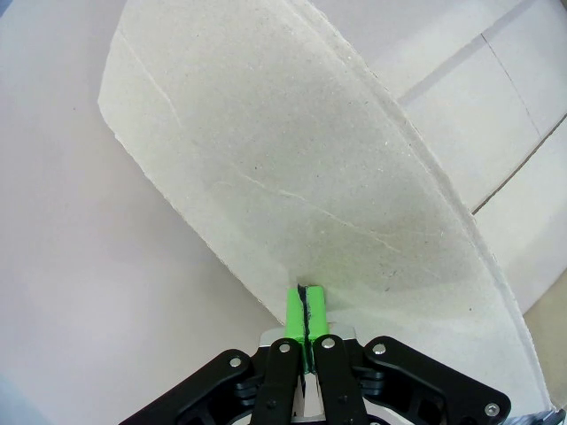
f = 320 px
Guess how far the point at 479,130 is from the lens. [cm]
That's 18.4 centimeters.
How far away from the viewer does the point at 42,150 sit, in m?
I'd say 0.186 meters.
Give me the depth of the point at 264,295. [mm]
I'd estimate 180 millimeters.
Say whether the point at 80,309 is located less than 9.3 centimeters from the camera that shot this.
No
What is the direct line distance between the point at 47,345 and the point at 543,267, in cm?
Around 45.4 centimeters.
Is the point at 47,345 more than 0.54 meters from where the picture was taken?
No
